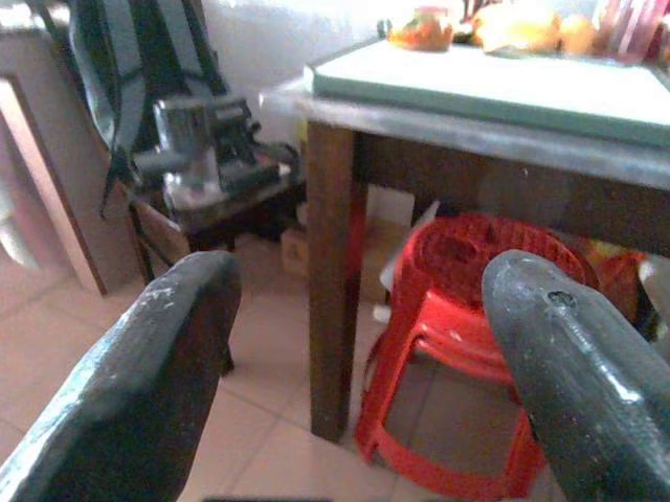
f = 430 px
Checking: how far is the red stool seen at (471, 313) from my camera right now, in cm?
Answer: 57.7cm
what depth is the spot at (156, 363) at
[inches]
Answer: 2.4in
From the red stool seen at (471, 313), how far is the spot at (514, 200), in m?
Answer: 0.201m
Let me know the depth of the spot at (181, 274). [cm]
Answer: 8.1cm
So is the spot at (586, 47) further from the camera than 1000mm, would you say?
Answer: nope
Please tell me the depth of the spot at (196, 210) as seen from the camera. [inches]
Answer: 33.4in
